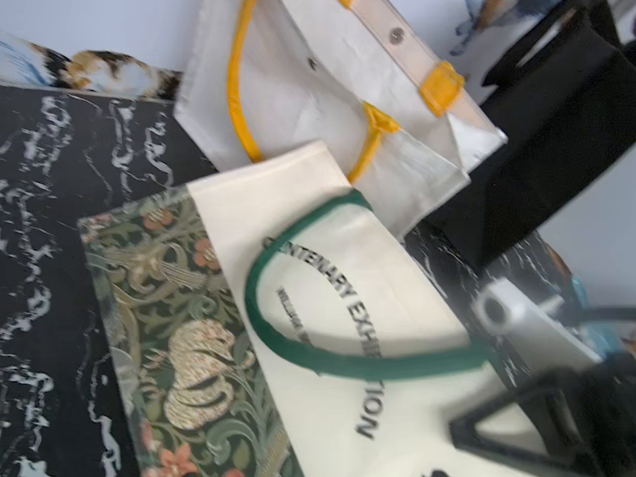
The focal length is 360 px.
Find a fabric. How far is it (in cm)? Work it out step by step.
Pixel: (203, 418)
Opposite edges: (135, 447), (269, 394)
Size in the image = √((269 − 135)² + (447 − 394)²) = 144 px
Real size ≈ 8.9 cm
Depth = focal length × real size / size in the image = 360 × 8.9 / 144 = 22.2 cm
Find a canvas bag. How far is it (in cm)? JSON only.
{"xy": [305, 69], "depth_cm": 32.7}
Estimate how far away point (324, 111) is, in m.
0.334
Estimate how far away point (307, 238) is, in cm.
29.3
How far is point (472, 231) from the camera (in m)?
0.586
